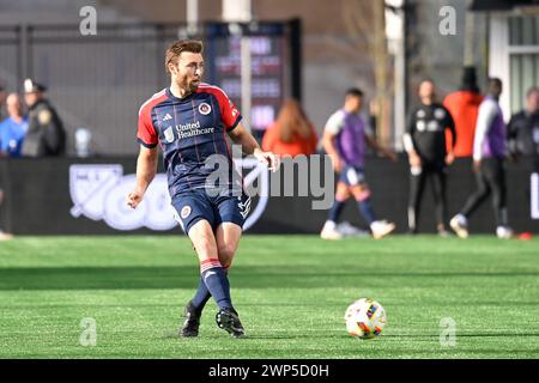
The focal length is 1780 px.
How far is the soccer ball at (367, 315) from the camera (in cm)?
1203.9
